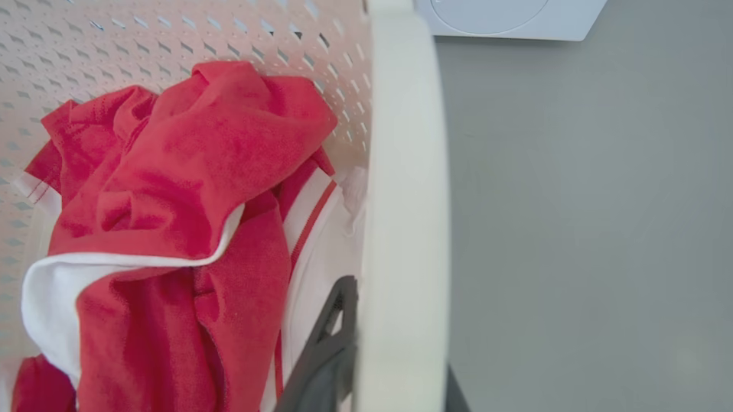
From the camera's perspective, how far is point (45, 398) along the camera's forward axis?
137 millimetres

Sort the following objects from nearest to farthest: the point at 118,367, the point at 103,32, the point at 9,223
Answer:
the point at 118,367 → the point at 103,32 → the point at 9,223

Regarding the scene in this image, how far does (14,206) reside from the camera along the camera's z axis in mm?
209

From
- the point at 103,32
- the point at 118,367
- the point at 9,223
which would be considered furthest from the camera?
the point at 9,223

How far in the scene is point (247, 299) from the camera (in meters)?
0.122

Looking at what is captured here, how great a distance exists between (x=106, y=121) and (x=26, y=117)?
4.9 centimetres

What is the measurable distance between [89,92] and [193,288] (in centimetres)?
13.1

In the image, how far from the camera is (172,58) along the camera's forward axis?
0.518 feet

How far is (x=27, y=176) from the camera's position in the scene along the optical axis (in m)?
0.210

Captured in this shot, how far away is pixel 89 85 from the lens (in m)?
0.178

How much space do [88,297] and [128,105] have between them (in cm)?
10.5

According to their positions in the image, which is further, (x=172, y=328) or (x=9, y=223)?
(x=9, y=223)

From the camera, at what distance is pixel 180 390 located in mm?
122

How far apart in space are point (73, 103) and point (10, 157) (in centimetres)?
5.4

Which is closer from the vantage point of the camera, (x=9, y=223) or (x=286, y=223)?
(x=286, y=223)

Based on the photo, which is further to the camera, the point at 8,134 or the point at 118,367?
the point at 8,134

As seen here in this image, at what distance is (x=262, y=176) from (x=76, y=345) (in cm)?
7.4

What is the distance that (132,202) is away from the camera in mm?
108

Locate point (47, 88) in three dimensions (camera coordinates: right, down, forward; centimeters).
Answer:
(-15.7, -5.8, 18.0)

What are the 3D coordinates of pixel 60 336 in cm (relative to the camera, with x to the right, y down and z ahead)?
(-9.1, 3.9, 10.7)

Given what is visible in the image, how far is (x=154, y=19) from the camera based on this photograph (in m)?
0.139

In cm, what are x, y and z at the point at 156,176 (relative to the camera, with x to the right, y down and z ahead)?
(-6.1, -0.8, 10.8)

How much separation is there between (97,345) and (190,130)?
2.64 inches
